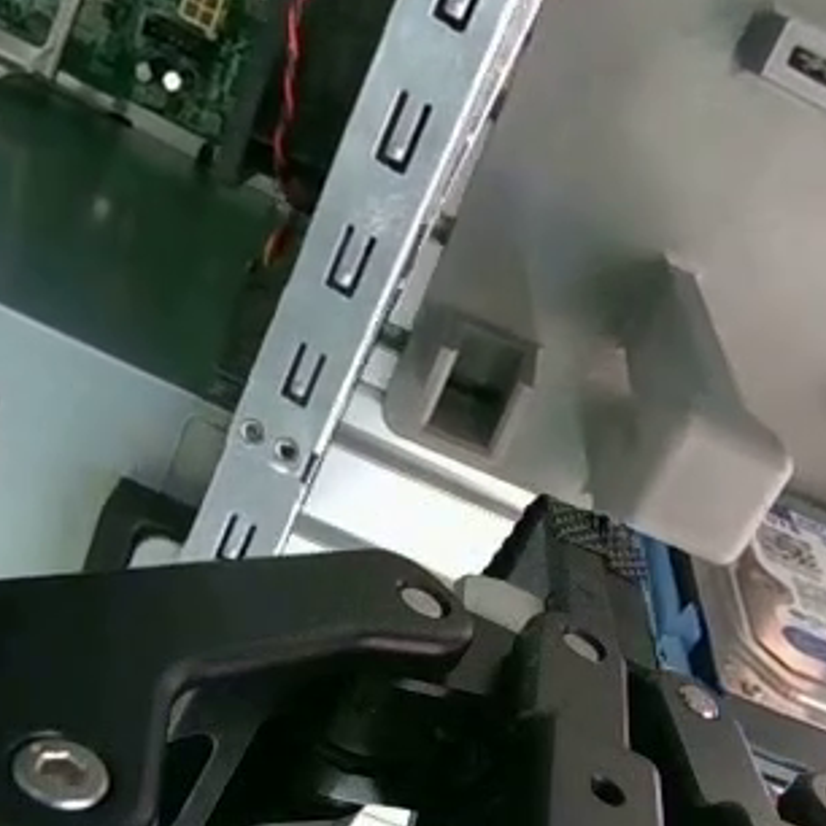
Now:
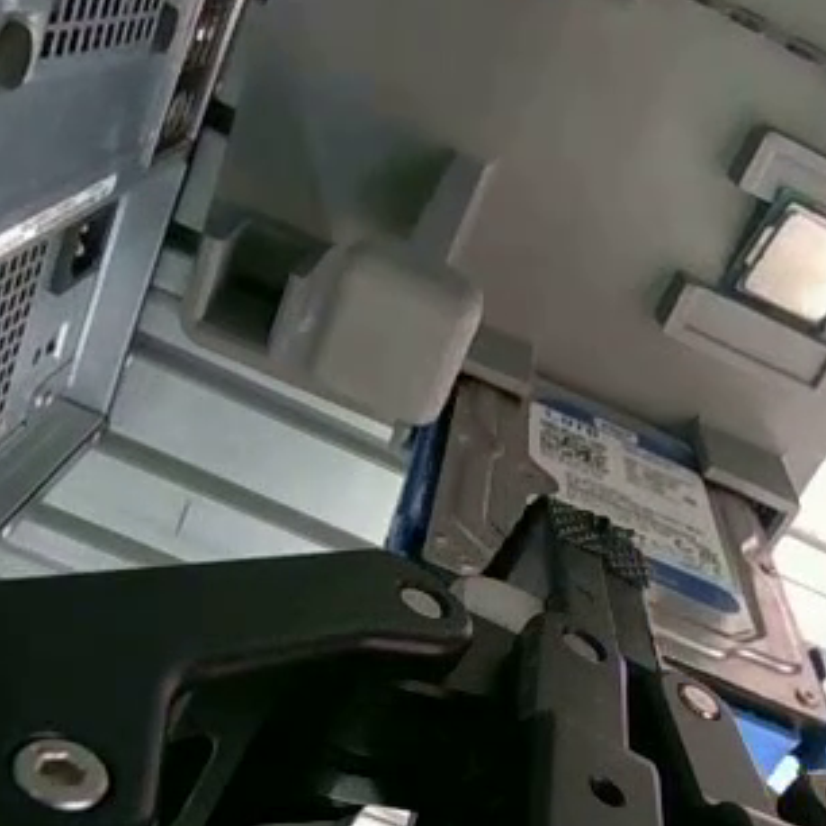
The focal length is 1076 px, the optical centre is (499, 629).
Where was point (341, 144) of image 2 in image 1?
[556, 253]
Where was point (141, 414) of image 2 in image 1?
[330, 495]
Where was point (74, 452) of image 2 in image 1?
hidden
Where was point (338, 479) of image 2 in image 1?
hidden
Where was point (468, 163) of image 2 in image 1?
[682, 273]
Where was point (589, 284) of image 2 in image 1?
[785, 384]
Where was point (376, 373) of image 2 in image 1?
[691, 521]
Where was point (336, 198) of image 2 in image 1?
[546, 302]
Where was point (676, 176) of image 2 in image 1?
out of view
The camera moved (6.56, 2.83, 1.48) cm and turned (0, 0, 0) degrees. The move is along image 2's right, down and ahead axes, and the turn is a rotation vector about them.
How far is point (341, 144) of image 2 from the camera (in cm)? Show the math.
Same point in image 1: (556, 253)
Lens distortion: small
Without the rotation = (556, 253) rotated by (0, 0, 0) degrees = (556, 253)
Disparity in x = 556 - 341 = 215 px
Pixels from centre = 556 - 499 = 57 px
Depth = (focal length * move right - pixels from centre * move ahead) / disparity = (1076 * 6.56 - 57 * 1.48) / 215 = (7058.56 - 84.36) / 215 = 6974.2 / 215 = 32.4 cm
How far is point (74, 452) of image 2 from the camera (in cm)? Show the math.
Same point in image 1: hidden, so can't triangulate
Depth by eye: about 34.7 cm
